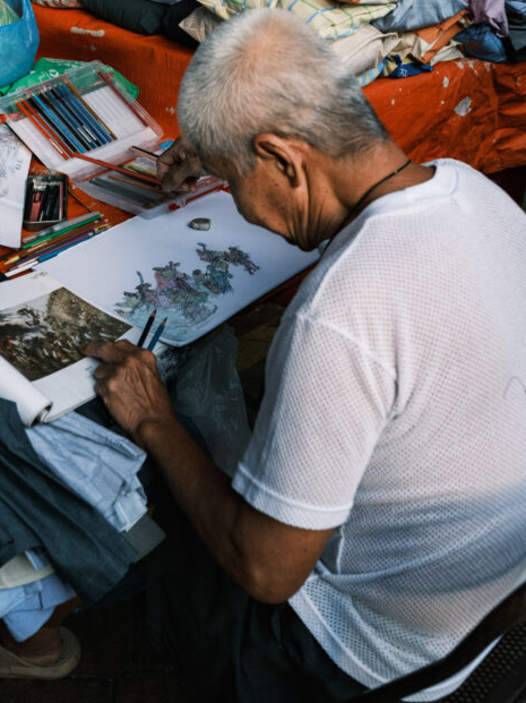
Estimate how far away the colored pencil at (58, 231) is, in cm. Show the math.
Edge pixels: (21, 243), (104, 215)
Physical span across the view ≈ 19.9 cm
Span in the image = √((104 - 21)² + (243 - 215)²) = 88 px
Focal length ≈ 830 px
Depth = focal length · physical span / span in the image = 830 · 19.9 / 88 = 187.7 cm
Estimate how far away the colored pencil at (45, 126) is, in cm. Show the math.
Edge pixels: (21, 100), (71, 154)
Physical span across the view ≈ 19.4 cm
Span in the image = √((71 - 21)² + (154 - 100)²) = 74 px
Depth = focal length · physical span / span in the image = 830 · 19.4 / 74 = 217.6 cm
